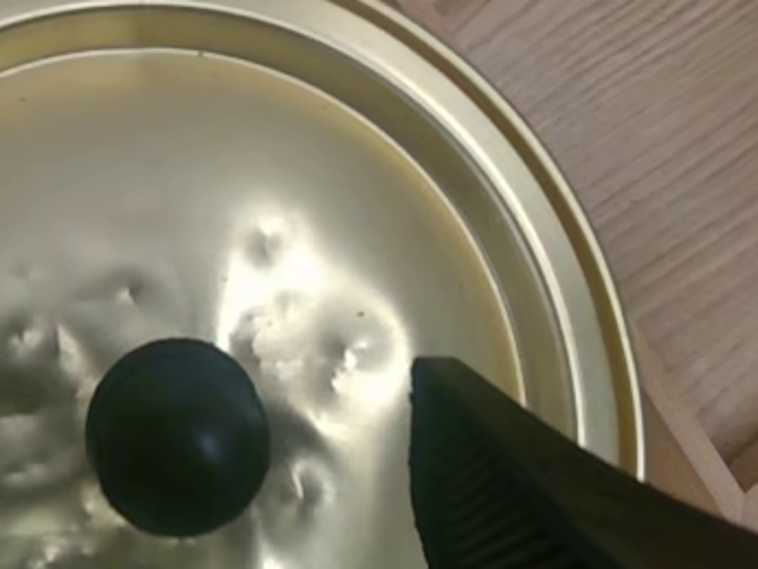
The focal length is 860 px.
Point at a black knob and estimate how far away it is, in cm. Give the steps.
Pixel: (174, 433)
Edge pixels: (177, 339), (177, 537)
Apparent size = 537 - 339 = 198 px
Real size: about 2.6 cm
Distance = focal length * real size / apparent size = 860 * 2.6 / 198 = 11.3 cm
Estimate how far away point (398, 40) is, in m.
0.160
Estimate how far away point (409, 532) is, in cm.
14.3
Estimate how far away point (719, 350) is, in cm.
23.3
